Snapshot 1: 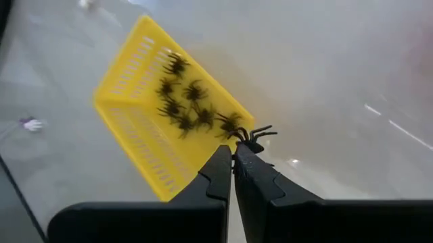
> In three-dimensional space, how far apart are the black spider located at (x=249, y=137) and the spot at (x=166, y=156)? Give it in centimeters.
9.2
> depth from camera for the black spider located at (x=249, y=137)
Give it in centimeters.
21.4
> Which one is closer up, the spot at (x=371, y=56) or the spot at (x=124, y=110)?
spot at (x=371, y=56)
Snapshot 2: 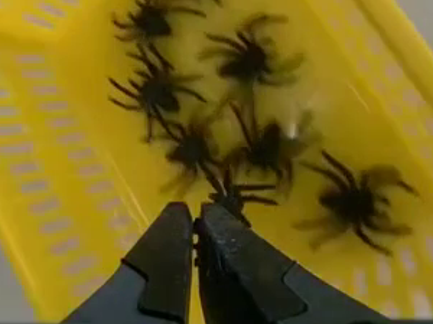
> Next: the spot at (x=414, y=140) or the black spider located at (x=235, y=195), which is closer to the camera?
spot at (x=414, y=140)
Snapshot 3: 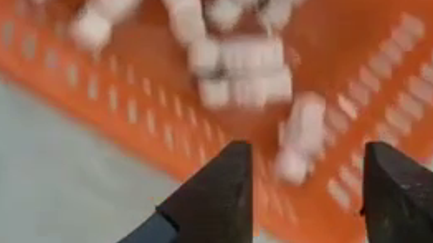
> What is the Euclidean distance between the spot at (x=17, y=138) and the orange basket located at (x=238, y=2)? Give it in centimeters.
9.4
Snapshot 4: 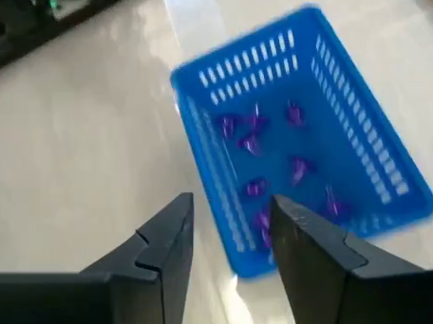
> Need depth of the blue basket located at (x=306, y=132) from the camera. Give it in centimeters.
24.2
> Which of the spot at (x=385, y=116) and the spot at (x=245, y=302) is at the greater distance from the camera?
spot at (x=245, y=302)
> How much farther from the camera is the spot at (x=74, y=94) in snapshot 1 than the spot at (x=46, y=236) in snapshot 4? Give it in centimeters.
5.8
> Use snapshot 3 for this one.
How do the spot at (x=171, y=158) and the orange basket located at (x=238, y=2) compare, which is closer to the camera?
spot at (x=171, y=158)
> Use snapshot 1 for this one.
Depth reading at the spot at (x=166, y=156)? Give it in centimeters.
23.8
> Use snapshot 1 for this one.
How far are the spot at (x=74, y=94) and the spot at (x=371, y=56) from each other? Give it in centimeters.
38.6
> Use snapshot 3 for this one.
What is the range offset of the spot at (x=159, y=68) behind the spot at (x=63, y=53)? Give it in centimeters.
3.6
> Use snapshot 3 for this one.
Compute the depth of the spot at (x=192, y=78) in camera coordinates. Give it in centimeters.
20.4
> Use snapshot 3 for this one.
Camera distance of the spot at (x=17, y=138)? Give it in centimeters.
20.2
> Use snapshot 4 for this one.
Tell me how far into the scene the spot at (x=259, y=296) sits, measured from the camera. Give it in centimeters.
22.2
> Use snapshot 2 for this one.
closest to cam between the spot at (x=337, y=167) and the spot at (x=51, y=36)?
spot at (x=337, y=167)
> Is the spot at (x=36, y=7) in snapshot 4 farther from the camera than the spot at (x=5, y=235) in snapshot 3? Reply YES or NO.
YES
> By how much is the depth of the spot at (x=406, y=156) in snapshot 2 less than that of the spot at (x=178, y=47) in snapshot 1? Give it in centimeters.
5.7
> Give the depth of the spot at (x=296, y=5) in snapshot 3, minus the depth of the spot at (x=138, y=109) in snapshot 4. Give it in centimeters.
-9.1
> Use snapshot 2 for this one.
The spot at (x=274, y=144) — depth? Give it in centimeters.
15.2
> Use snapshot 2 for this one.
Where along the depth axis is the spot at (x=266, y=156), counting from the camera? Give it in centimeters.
15.3
